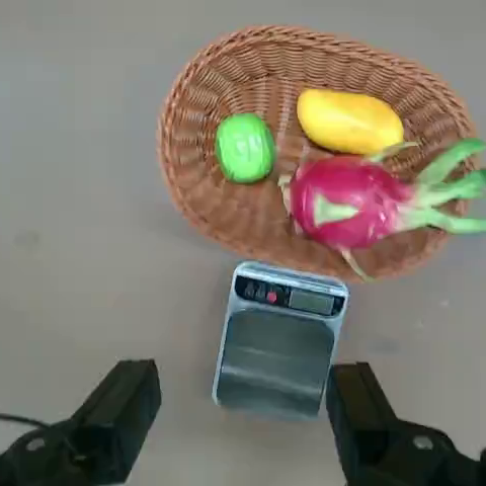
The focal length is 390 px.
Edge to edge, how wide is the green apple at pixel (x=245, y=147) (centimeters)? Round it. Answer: roughly 7 centimeters
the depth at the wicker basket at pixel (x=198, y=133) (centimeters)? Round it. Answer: roughly 47 centimeters
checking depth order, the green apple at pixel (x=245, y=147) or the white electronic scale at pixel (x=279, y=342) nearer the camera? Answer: the green apple
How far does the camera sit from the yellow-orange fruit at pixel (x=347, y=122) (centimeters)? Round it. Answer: roughly 41 centimeters
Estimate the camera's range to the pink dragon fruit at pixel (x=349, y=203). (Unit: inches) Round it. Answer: roughly 15 inches
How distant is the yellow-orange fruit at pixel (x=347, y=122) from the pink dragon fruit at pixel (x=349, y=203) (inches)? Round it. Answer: roughly 4 inches
